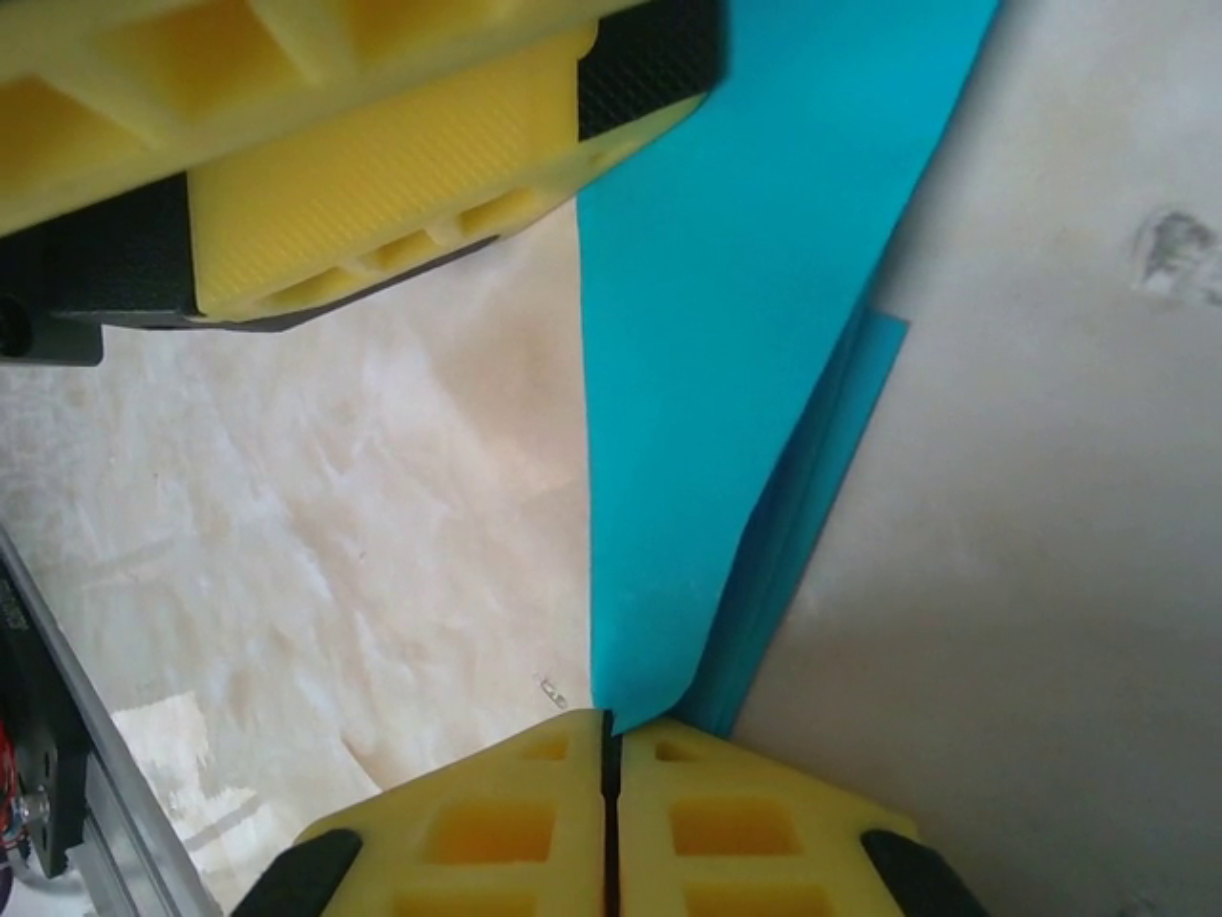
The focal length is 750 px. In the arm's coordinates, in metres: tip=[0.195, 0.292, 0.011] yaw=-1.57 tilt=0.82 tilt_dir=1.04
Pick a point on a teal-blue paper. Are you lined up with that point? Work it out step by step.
Teal-blue paper: at (732, 243)
Where the gripper would land if lowered straight down: (634, 741)
Offset right in the picture ≈ 0.015 m
Offset up in the picture ≈ 0.059 m
Picture right, in the arm's axes = (cos(yaw), sin(yaw)) = (cos(-1.57), sin(-1.57)) = (0.001, -1.000)
Picture up, in the arm's axes = (-sin(yaw), cos(yaw)) = (1.000, 0.001)
Move = offset right × picture right + offset up × picture up = 0.015 × (0.001, -1.000) + 0.059 × (1.000, 0.001) = (0.059, -0.015) m
Goal = tip + move = (0.195, 0.292) + (0.059, -0.015) = (0.254, 0.277) m
Length of the move = √(0.059² + (-0.015)²) = 0.061 m
Lined up (within 0.02 m)? 0.061 ≥ 0.02, so no
